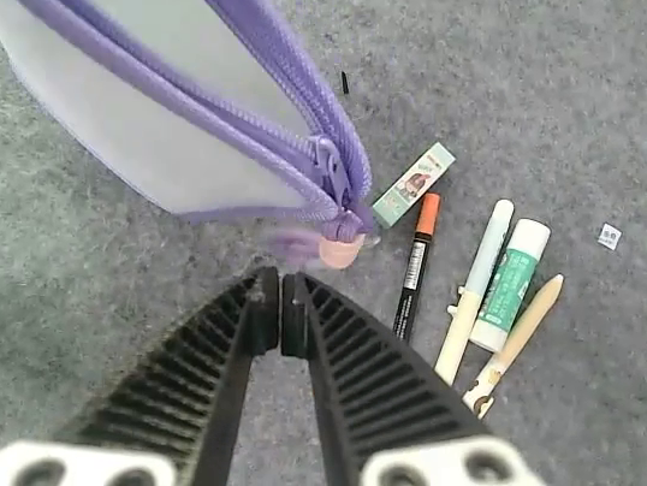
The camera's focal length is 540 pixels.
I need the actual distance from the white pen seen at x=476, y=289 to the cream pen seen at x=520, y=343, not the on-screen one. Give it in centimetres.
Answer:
About 4.0 centimetres.
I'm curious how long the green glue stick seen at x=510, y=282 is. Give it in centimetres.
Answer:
About 8.3 centimetres.
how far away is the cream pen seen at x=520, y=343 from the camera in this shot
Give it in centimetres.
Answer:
About 32.6 centimetres.
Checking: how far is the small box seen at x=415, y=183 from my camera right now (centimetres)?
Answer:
About 33.9 centimetres.
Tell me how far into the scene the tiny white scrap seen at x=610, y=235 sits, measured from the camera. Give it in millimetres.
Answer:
About 350 millimetres.
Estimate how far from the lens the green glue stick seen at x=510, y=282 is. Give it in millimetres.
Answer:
About 324 millimetres.
